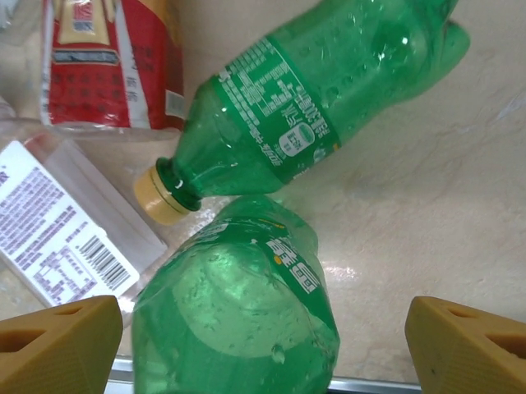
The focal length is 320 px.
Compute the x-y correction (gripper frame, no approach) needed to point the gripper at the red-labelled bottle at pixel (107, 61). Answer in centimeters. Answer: It's 6.5 centimeters left and 6.2 centimeters up.
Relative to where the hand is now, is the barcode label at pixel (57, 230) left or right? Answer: Left.
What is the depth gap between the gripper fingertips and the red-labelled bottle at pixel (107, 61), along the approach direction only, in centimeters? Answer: About 7.2 centimeters along the axis.
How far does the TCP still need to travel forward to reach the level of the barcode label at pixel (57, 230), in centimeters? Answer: Approx. 6.9 centimeters.
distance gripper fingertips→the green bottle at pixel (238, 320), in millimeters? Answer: 16 millimeters, roughly.
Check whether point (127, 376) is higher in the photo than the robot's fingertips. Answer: No.
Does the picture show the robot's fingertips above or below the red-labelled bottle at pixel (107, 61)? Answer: The robot's fingertips appear below the red-labelled bottle at pixel (107, 61) in the picture.
